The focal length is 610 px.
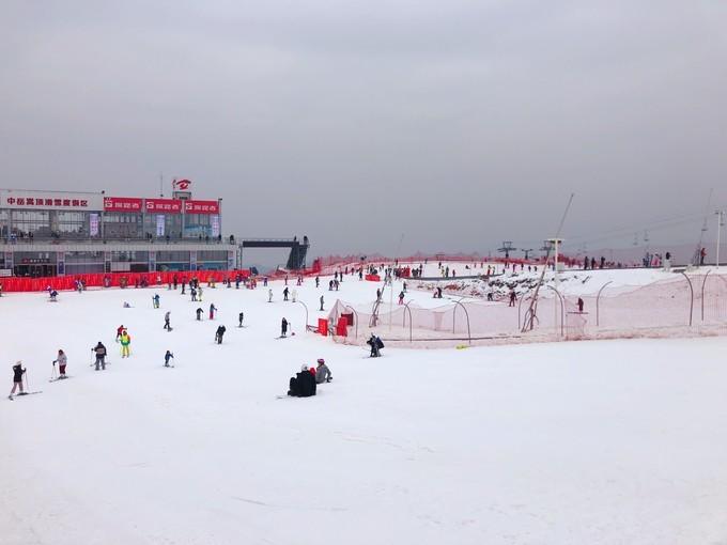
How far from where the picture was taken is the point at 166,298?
158 feet

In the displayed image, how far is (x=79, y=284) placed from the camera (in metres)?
51.4

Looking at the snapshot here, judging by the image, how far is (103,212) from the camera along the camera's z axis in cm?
6888

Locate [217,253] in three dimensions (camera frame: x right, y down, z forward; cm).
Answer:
(-1736, -223, 7206)

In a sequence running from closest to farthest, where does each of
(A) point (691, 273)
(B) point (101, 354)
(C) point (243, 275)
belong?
(B) point (101, 354) → (A) point (691, 273) → (C) point (243, 275)

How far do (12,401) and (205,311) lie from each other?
2231cm

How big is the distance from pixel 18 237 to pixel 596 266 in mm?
60619

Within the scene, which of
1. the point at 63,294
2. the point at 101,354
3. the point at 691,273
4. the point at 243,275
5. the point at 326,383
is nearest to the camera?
the point at 326,383

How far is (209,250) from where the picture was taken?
71.4 m

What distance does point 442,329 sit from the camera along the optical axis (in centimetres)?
2898

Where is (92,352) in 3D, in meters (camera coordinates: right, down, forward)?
(-12.71, 3.73, 28.41)

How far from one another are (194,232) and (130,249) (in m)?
9.17

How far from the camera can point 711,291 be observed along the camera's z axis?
2625 cm

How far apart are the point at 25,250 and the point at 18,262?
133 cm

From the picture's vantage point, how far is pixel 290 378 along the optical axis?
20.7m

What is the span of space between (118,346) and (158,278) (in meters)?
28.1

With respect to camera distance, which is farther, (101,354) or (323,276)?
(323,276)

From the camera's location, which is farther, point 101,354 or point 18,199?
point 18,199

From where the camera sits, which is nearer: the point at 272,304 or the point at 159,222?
the point at 272,304

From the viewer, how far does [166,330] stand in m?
35.2

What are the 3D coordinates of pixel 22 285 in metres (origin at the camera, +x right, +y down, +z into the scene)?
(-28.70, 1.13, 51.06)

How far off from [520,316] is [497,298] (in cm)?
2201

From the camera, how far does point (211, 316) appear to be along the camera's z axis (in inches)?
1538
